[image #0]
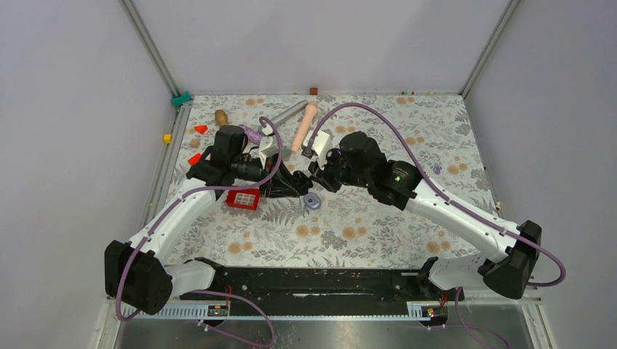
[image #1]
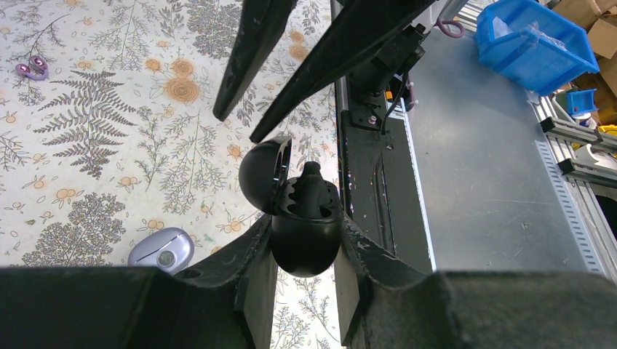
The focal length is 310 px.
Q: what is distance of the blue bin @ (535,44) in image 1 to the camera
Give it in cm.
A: 66.1cm
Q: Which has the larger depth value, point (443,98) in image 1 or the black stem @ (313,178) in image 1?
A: point (443,98) in image 1
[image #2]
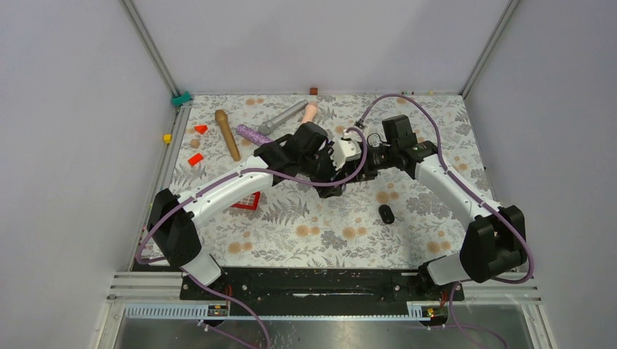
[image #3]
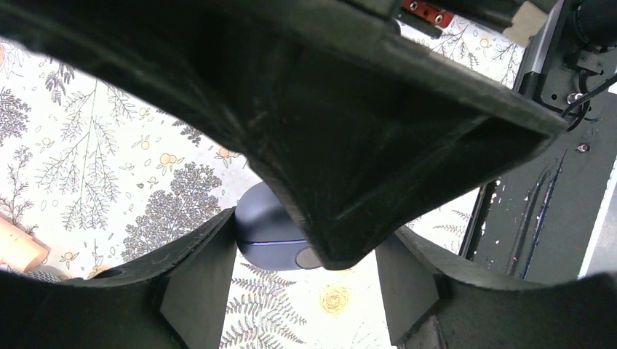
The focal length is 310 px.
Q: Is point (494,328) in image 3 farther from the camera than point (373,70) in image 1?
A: no
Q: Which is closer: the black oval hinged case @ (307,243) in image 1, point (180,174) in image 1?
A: the black oval hinged case @ (307,243) in image 1
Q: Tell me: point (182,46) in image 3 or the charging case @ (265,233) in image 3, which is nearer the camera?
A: point (182,46) in image 3
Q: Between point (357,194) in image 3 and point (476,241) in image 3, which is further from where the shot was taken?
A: point (476,241) in image 3
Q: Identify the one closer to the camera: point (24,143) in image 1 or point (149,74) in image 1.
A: point (24,143) in image 1
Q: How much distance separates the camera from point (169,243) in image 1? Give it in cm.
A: 31.7cm
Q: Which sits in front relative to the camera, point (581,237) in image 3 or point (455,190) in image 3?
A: point (455,190) in image 3
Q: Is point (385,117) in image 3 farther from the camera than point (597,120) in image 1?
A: no
